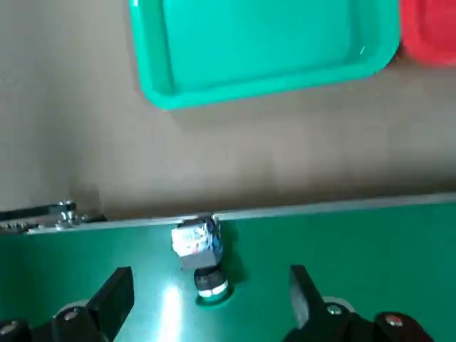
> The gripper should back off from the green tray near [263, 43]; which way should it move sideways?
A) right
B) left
B)
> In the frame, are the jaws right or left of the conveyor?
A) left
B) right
A)
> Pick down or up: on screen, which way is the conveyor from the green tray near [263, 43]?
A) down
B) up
A)
